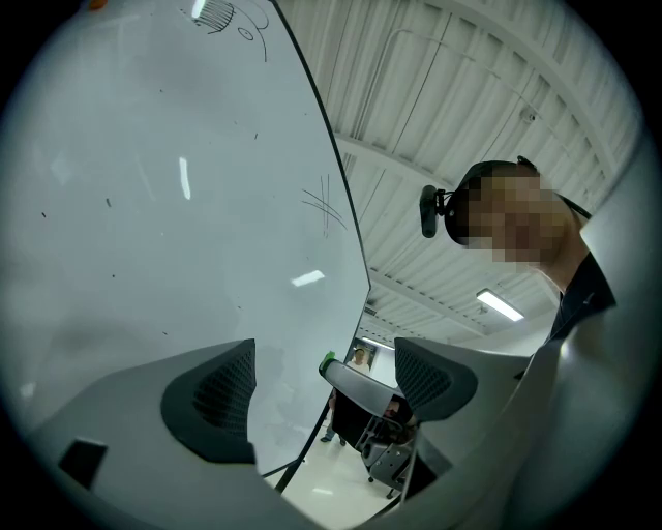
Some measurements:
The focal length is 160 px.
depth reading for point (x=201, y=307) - 0.16 metres
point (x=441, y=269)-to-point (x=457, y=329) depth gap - 0.87 metres
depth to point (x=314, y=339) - 0.40 metres
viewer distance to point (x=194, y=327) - 0.15 metres
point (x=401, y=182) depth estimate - 1.44 metres
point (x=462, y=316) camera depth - 2.62 metres
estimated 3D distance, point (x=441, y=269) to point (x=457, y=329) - 2.19 metres
